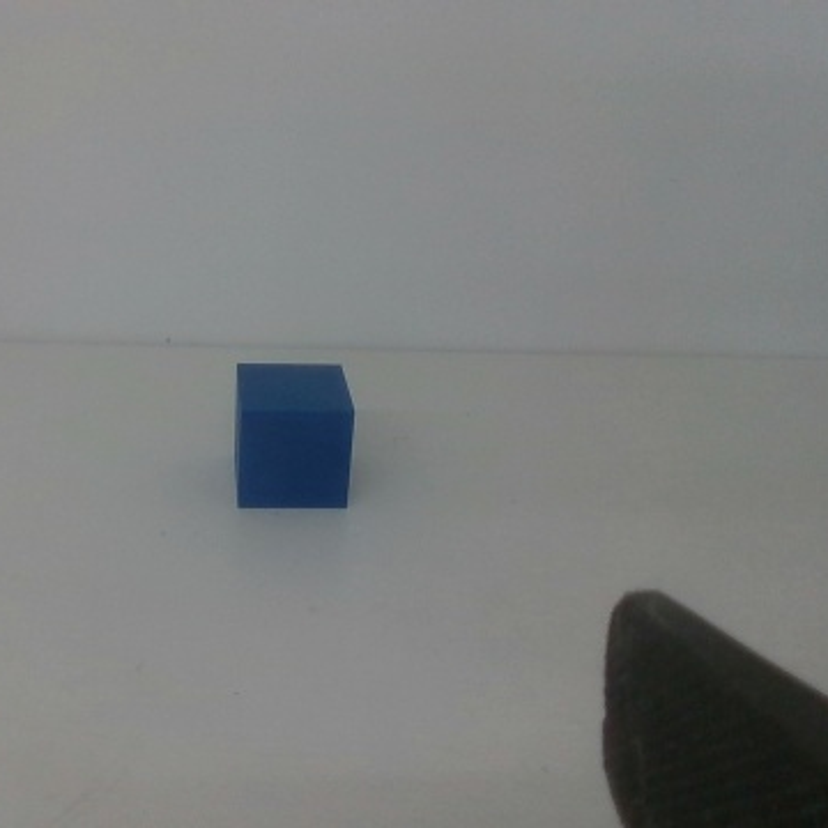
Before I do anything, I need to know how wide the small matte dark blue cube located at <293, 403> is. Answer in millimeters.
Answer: Roughly 51 mm.
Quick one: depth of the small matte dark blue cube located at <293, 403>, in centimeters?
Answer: Roughly 47.3 cm.
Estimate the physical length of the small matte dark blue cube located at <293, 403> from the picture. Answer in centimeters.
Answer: It measures roughly 7.2 cm.
